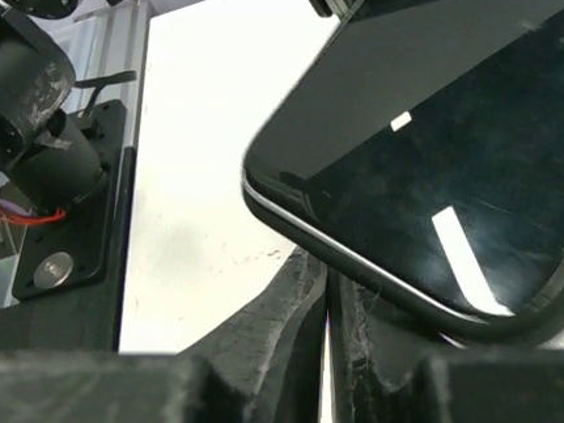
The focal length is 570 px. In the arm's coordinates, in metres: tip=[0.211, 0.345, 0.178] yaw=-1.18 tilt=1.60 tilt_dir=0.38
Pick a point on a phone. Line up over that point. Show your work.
Phone: at (458, 152)
Where the gripper would land: (325, 261)
Gap right in the image ≈ 0.035 m
Gap up in the image ≈ -0.017 m, ignoring height (the point only appears above the landing spot because of the viewpoint)
Image right, in the arm's axes = (cos(yaw), sin(yaw)) = (cos(-1.18), sin(-1.18)) = (0.381, -0.925)
Image up, in the arm's axes = (-sin(yaw), cos(yaw)) = (0.925, 0.381)
Move = gap right * image right + gap up * image up = 0.035 * (0.381, -0.925) + (-0.017) * (0.925, 0.381) = (-0.002, -0.039) m
Target = tip + move = (0.211, 0.345) + (-0.002, -0.039) = (0.209, 0.306) m
Length of the move = sqrt((-0.002)^2 + (-0.039)^2) = 0.039 m
Already lined up (within 0.02 m)? 0.039 >= 0.02, so no
